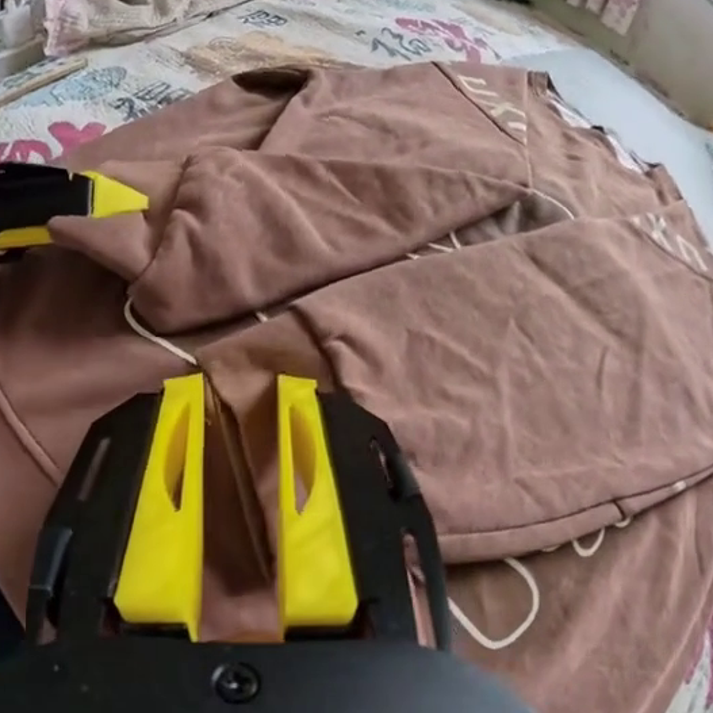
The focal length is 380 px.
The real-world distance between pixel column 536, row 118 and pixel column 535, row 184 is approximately 9.4 in.
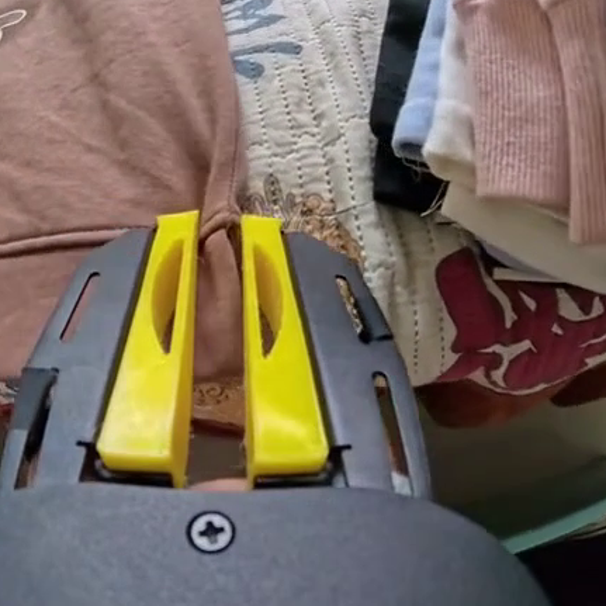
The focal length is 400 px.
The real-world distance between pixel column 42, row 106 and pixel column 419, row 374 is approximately 14.2 in.
